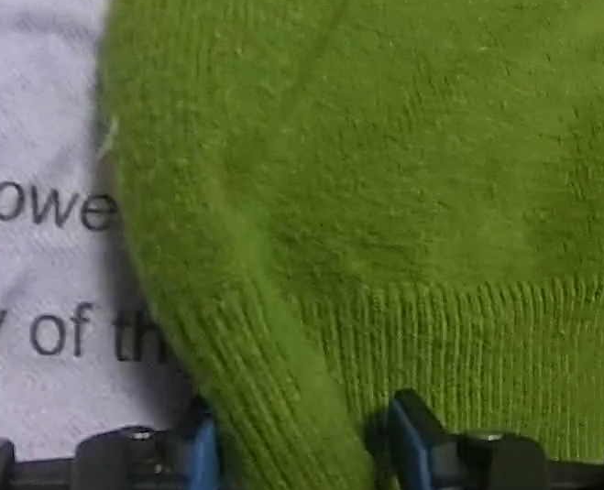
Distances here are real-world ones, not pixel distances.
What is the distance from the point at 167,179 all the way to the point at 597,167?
6.07 inches

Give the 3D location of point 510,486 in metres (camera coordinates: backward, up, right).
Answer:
(-0.086, -0.033, 0.028)

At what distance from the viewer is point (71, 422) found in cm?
16.0

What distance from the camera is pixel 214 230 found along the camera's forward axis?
0.139m

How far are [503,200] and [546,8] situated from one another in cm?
9.2

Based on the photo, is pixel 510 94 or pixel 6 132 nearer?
pixel 6 132

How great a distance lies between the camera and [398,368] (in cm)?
18.2

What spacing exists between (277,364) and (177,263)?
0.094 ft

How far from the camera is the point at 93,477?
0.088 meters

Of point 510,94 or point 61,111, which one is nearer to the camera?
point 61,111

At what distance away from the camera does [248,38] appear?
6.41 inches

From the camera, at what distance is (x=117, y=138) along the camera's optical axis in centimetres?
15.0

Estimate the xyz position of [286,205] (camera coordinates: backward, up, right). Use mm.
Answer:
(-182, 11, -4)

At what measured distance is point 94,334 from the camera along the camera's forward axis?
0.551 feet

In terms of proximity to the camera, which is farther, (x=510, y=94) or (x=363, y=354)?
(x=510, y=94)

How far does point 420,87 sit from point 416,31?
2.3cm

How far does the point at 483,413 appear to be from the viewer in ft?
0.620

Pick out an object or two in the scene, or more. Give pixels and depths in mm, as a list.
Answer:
- green knit cardigan (448,128): 209 mm
